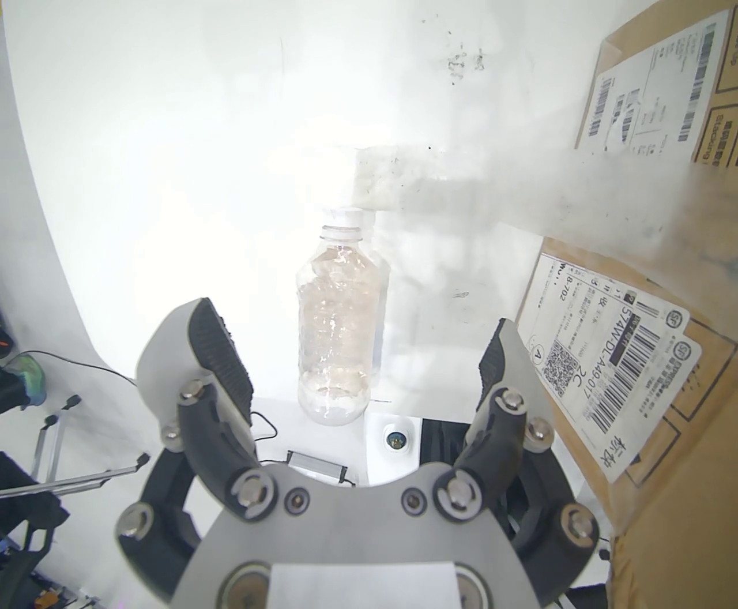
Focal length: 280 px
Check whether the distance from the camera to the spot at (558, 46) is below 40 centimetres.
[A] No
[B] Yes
[B]
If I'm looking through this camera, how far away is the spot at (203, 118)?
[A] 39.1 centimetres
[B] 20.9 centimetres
[B]
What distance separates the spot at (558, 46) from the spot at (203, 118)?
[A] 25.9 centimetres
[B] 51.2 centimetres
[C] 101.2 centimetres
[A]
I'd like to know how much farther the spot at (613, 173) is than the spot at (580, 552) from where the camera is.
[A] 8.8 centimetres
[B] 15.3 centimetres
[A]
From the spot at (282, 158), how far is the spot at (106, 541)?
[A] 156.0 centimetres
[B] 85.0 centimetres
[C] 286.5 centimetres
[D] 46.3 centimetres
[C]
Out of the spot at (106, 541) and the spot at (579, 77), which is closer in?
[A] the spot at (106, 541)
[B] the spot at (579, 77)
[B]
